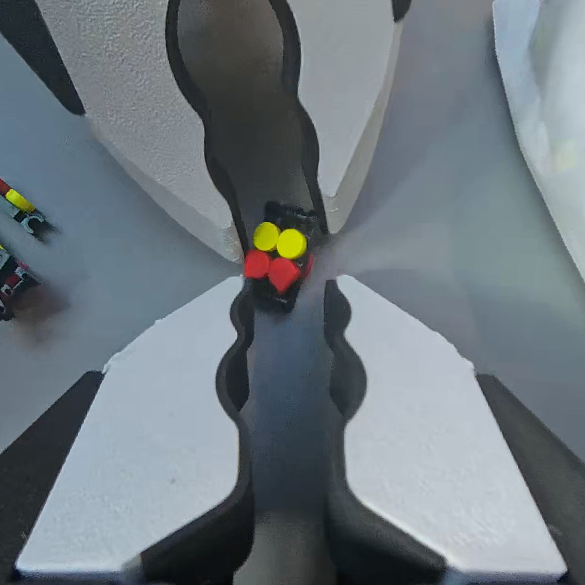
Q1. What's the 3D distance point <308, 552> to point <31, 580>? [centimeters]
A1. 9.1 centimeters

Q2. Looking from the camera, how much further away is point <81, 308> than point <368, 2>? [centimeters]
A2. 3.7 centimeters

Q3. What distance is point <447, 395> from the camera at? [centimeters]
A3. 8.9 centimeters

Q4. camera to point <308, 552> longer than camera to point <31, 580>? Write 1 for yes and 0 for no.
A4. 1

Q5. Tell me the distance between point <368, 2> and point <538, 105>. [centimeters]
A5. 7.6 centimeters

